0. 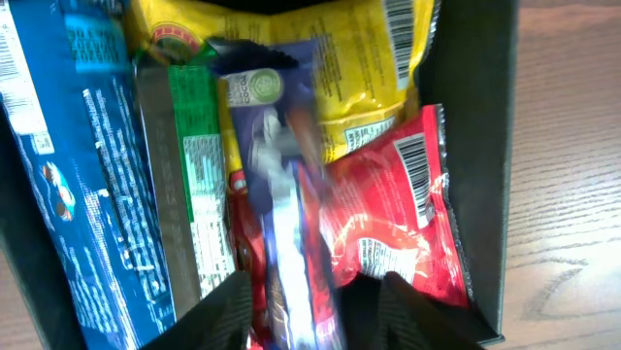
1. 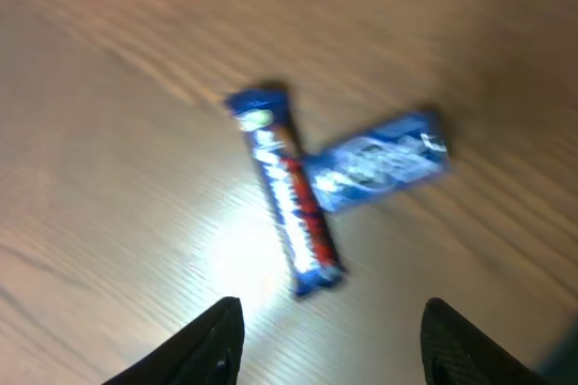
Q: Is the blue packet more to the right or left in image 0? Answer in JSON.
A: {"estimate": "left"}
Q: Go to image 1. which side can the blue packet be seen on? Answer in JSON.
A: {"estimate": "right"}
